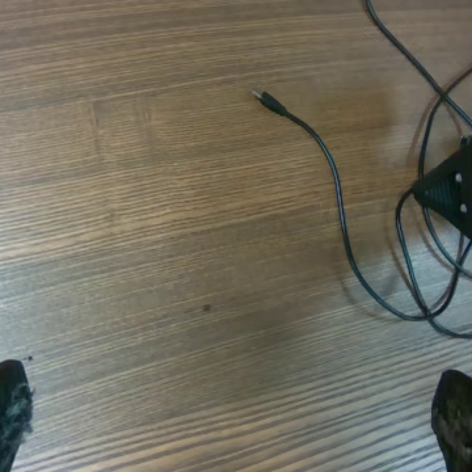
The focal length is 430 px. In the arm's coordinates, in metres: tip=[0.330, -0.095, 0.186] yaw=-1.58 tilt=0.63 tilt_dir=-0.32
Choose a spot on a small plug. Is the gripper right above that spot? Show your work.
Small plug: at (266, 98)
Where the gripper would land: (170, 327)
Offset right in the picture ≈ 0.067 m
Offset up in the picture ≈ 0.170 m
Picture right, in the arm's axes = (cos(yaw), sin(yaw)) = (cos(-1.58), sin(-1.58)) = (-0.009, -1.000)
Picture up, in the arm's axes = (-sin(yaw), cos(yaw)) = (1.000, -0.009)
Move = offset right × picture right + offset up × picture up = 0.067 × (-0.009, -1.000) + 0.170 × (1.000, -0.009) = (0.169, -0.069) m
Goal = tip + move = (0.330, -0.095) + (0.169, -0.069) = (0.499, -0.164) m
Distance to move = √(0.169² + (-0.069)²) = 0.183 m
Lined up (within 0.02 m)? 0.183 ≥ 0.02, so no
